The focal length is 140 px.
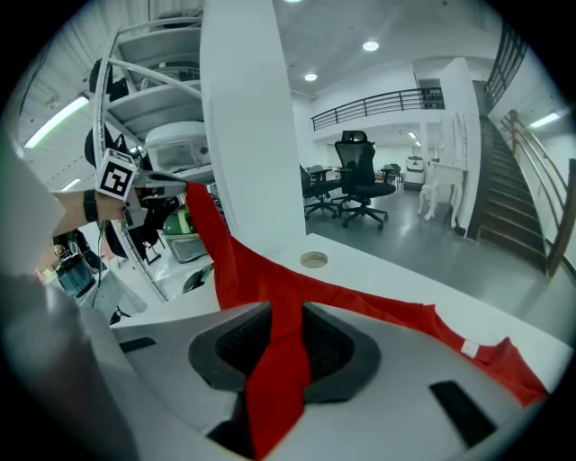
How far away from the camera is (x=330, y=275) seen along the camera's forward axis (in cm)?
23.4

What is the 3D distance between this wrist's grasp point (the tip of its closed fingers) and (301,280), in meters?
0.117

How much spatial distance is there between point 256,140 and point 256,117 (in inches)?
2.69

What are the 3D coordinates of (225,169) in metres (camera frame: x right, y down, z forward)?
(-0.162, -0.170, 0.314)

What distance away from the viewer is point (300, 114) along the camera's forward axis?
4923 millimetres

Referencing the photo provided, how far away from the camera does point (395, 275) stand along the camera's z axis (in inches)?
7.79

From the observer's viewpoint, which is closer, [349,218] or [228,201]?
[228,201]

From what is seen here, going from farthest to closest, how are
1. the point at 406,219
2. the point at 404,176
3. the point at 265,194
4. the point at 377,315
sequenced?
the point at 404,176
the point at 406,219
the point at 265,194
the point at 377,315

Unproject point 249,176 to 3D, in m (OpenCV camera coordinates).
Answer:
(-0.106, -0.163, 0.355)

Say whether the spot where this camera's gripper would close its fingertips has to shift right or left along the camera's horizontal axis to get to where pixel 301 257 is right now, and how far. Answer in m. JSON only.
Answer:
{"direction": "right", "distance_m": 0.036}

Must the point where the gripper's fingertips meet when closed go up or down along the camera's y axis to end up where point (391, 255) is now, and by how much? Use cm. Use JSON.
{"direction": "down", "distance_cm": 11.8}

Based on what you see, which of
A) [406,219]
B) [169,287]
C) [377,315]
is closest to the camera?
[377,315]

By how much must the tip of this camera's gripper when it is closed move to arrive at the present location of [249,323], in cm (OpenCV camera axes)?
(-1.7, 0.4, -3.0)

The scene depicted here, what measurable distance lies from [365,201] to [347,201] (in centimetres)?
85.8

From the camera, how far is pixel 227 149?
0.980ft

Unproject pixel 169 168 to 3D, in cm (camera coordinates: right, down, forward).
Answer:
(-49.5, -27.8, 42.7)

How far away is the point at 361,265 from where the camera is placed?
0.790 ft

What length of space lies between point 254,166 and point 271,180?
0.068 meters

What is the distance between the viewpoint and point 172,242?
539 mm

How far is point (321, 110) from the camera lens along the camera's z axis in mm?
4722

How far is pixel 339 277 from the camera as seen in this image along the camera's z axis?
0.225 metres

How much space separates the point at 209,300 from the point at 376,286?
28.9 centimetres

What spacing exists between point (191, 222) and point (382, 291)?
747 millimetres

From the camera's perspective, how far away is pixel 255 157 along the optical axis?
0.345 meters

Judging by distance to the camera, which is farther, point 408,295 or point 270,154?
point 270,154

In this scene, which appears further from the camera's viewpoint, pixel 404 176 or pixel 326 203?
pixel 404 176

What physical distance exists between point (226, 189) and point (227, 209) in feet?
0.344
